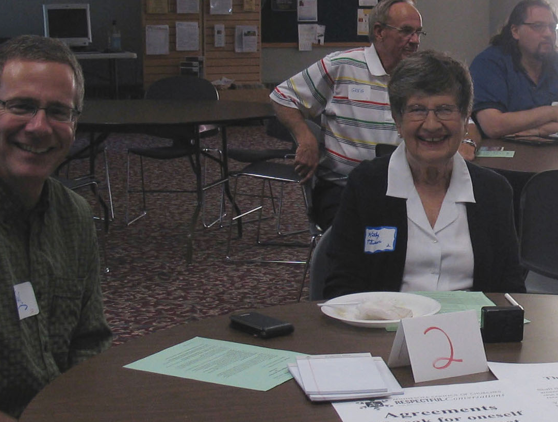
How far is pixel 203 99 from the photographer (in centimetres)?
573

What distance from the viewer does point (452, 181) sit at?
2125 millimetres

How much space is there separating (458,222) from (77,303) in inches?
38.0

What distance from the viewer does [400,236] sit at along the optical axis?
81.7 inches

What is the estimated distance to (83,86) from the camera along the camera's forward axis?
1.72 meters

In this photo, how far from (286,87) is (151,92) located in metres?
2.28

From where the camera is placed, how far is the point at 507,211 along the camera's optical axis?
211cm

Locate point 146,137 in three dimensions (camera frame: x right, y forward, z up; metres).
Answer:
(-1.55, 9.90, 0.86)

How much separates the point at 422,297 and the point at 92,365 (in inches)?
26.2

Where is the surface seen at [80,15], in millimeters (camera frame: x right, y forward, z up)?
(-2280, 9722, 2238)

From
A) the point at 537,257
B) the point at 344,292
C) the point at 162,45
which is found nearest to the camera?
the point at 344,292

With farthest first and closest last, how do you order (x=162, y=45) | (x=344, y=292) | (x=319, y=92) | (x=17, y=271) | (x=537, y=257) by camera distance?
(x=162, y=45) > (x=319, y=92) > (x=537, y=257) > (x=344, y=292) > (x=17, y=271)

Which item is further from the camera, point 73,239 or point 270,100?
point 270,100

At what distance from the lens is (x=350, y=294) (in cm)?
174

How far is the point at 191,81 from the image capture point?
5.93 meters

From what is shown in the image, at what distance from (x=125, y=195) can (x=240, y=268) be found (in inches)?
86.3

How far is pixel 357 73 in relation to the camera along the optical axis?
3.70 metres

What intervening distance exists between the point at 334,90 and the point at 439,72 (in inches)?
64.1

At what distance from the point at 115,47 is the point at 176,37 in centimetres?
76

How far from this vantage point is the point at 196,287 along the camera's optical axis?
14.3 feet

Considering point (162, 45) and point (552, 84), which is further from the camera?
point (162, 45)

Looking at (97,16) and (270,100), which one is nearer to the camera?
(270,100)

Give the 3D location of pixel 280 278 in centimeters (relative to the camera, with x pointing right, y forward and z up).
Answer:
(1, 455, -36)
